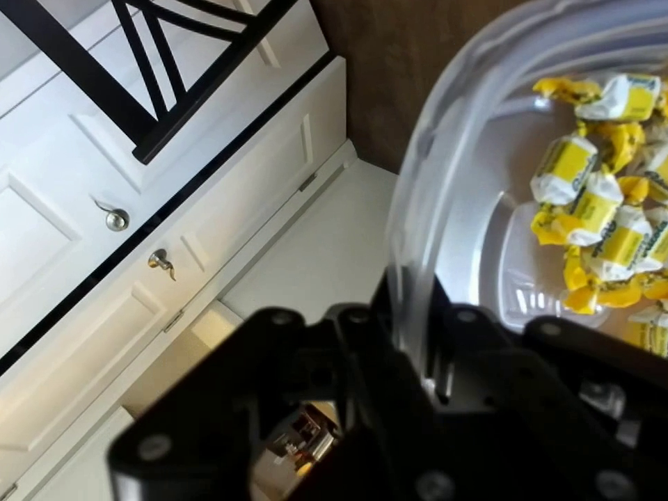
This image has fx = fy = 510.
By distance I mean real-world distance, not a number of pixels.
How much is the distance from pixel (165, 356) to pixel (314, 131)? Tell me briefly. Around 98 centimetres, point to point.
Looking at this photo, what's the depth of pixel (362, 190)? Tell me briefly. Pixel (362, 190) sits about 209 centimetres away.
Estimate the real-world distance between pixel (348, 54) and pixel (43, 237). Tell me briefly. Approximately 109 centimetres.
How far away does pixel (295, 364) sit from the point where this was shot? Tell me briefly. Around 12 centimetres.
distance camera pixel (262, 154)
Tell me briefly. Looks like 167 centimetres.
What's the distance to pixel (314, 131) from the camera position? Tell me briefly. I'd estimate 185 centimetres.
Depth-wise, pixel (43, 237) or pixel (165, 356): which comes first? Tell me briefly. Pixel (43, 237) is the nearer one.
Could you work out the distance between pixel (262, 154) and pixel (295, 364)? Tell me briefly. 160 centimetres
